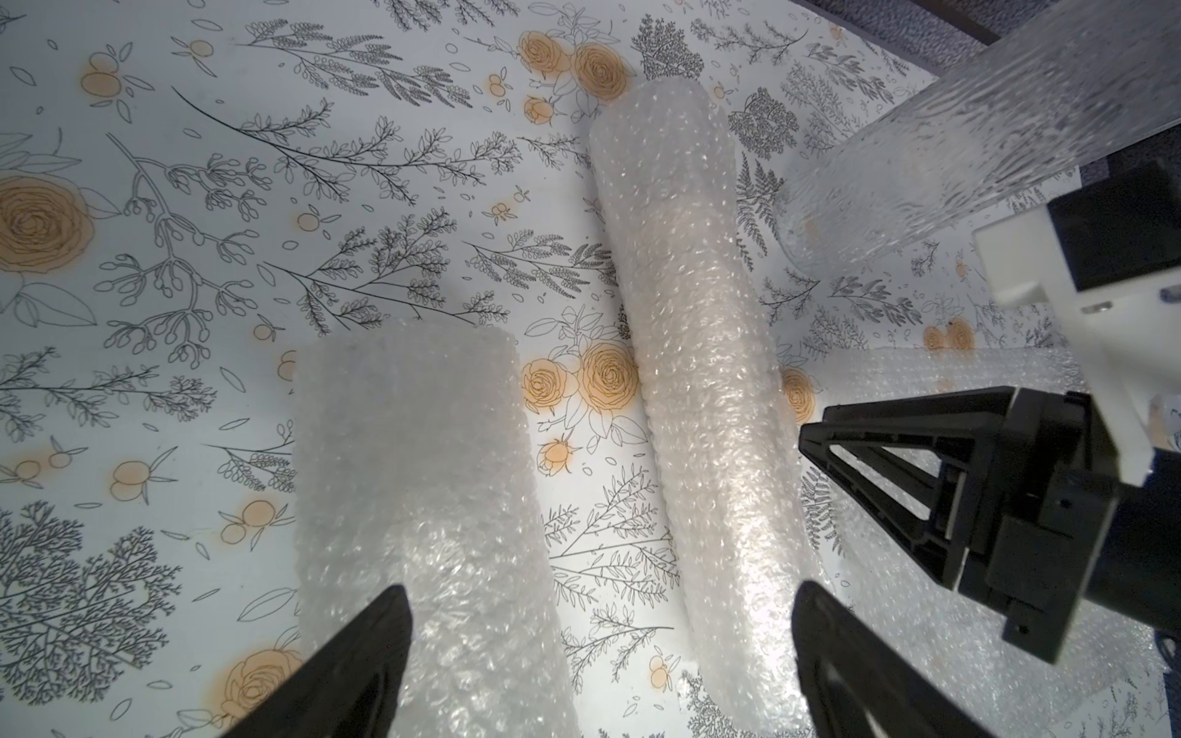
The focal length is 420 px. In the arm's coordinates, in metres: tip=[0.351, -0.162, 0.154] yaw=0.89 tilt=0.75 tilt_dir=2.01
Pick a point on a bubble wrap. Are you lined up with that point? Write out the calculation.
Bubble wrap: pixel (662, 147)
Going straight down, the gripper lands at: (523, 540)
Offset right in the picture ≈ 0.065 m
Offset up in the picture ≈ 0.176 m
Picture right, in the arm's axes = (cos(yaw), sin(yaw)) = (cos(0.89), sin(0.89)) = (0.629, 0.777)
Picture up, in the arm's axes = (-sin(yaw), cos(yaw)) = (-0.777, 0.629)
Move = offset right * picture right + offset up * picture up = 0.065 * (0.629, 0.777) + 0.176 * (-0.777, 0.629) = (-0.096, 0.161) m
Goal = tip + move = (0.351, -0.162) + (-0.096, 0.161) = (0.255, -0.001) m
Distance to move = sqrt((-0.096)^2 + 0.161^2) = 0.187 m
Lined up (within 0.02 m)? 0.187 >= 0.02, so no
